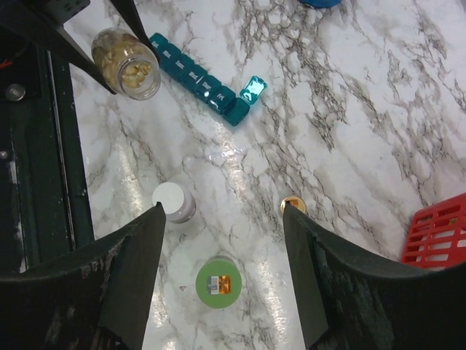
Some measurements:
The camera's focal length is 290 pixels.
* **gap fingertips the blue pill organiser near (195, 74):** 350 mm
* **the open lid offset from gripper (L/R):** 36 mm right
